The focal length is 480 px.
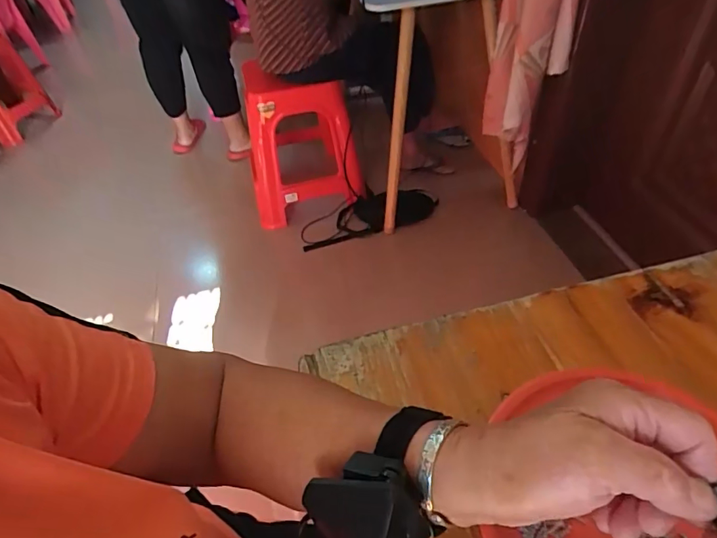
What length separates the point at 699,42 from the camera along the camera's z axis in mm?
1097

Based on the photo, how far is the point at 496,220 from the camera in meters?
1.736

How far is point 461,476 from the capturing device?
23.6 centimetres

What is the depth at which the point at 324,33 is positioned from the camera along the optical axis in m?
1.323

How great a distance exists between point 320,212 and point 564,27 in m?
0.928

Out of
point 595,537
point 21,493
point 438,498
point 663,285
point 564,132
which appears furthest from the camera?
point 564,132

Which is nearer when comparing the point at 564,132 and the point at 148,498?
the point at 148,498

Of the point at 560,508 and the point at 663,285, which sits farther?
the point at 663,285

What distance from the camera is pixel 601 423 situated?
0.719 feet

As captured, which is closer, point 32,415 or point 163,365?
point 32,415

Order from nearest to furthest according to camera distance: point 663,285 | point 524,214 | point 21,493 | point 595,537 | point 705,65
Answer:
point 21,493
point 595,537
point 663,285
point 705,65
point 524,214

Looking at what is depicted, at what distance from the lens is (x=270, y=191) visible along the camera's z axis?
1647 millimetres

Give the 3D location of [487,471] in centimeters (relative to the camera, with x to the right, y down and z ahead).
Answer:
(6.2, 9.7, 22.9)

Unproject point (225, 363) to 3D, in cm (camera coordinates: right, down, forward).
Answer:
(-10.2, 7.2, 36.4)

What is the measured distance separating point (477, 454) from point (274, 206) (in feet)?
4.975

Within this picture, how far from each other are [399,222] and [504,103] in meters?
0.564

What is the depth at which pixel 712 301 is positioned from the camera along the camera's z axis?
0.439m

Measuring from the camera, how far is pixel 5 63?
2196 millimetres

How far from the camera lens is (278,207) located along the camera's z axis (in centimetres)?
167.6

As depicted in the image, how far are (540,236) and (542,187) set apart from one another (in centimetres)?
17.9

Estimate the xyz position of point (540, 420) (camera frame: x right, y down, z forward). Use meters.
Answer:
(0.087, 0.072, 0.227)

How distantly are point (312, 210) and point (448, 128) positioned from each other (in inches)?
28.67

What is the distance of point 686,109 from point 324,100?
95.6cm
